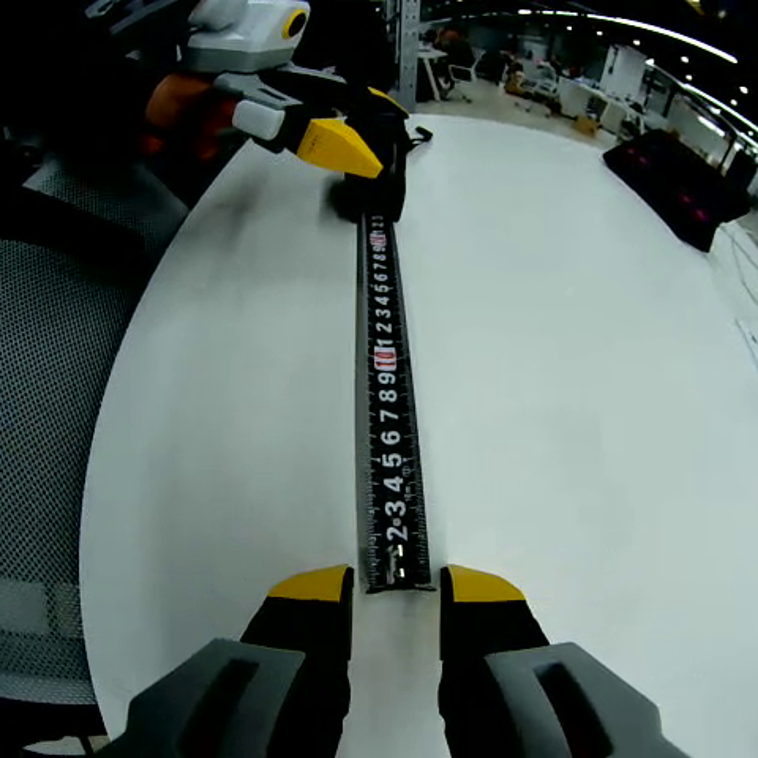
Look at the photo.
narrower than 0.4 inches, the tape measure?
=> no
